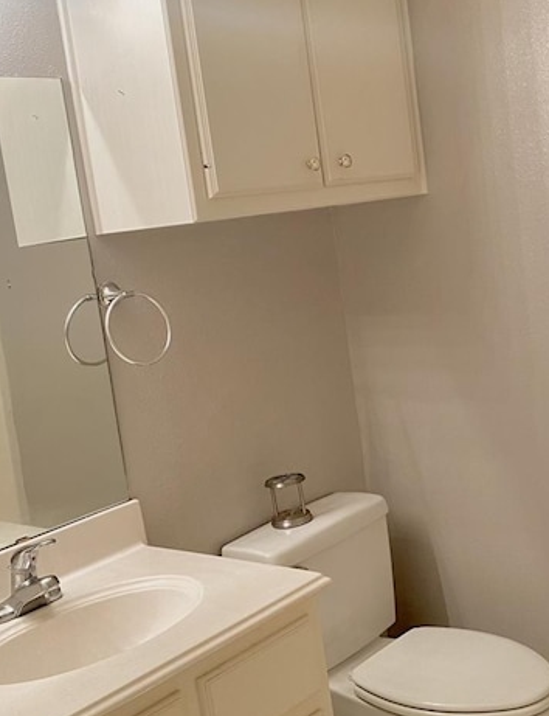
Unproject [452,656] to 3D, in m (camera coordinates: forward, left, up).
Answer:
(2.30, -0.41, -0.68)

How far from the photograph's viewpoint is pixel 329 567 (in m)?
2.47

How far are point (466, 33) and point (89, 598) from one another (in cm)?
156

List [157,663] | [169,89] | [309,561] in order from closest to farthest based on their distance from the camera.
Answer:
[157,663] → [169,89] → [309,561]

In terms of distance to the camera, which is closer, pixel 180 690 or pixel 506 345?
pixel 180 690

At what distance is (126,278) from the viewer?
2.28 meters

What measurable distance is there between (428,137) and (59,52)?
3.05ft

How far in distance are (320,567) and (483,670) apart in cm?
46

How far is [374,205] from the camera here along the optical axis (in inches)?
106

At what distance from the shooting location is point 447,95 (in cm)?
248

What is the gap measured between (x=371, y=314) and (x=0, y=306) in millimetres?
1063

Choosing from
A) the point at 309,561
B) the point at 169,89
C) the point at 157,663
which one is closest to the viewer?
the point at 157,663

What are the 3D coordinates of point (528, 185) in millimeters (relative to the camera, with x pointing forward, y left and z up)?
(2373, -607, 413)

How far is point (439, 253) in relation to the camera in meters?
2.58

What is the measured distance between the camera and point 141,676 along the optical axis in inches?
61.8

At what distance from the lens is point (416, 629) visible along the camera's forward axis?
8.07 ft

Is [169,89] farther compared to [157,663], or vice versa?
[169,89]

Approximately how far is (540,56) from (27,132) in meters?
1.16

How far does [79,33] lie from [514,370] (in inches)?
50.2

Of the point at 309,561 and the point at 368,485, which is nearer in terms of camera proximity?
the point at 309,561

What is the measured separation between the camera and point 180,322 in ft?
7.85

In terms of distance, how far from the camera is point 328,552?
8.08 feet

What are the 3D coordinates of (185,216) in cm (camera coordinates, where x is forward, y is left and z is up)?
(205, 18, 28)
